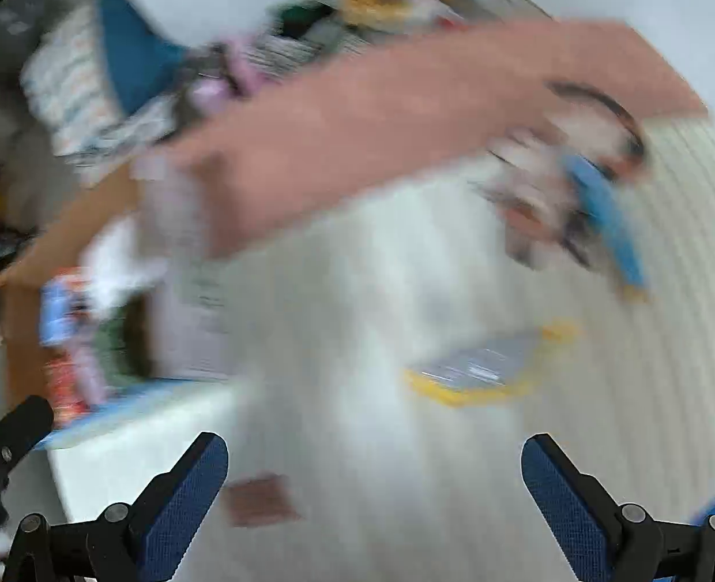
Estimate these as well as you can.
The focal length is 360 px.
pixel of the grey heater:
Not in this picture.
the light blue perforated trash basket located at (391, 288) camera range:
No light blue perforated trash basket visible.
pink mat pixel:
(405, 110)
yellow-edged packet position in the image:
(485, 369)
